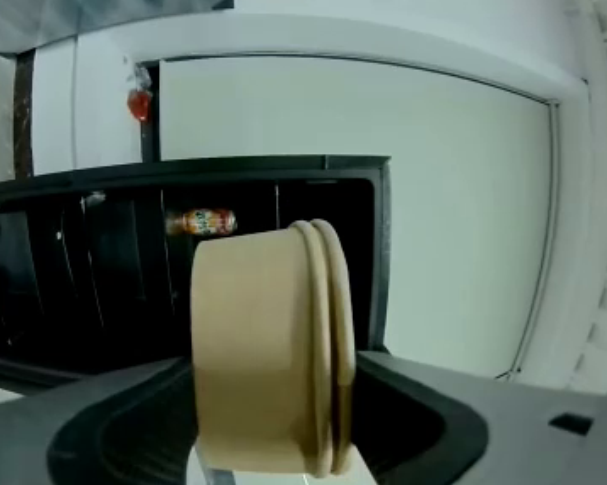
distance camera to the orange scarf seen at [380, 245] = not visible
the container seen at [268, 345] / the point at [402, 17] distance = 43.9 inches
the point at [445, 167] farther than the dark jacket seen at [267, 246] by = dark jacket not found
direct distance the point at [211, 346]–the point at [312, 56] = 45.0 inches
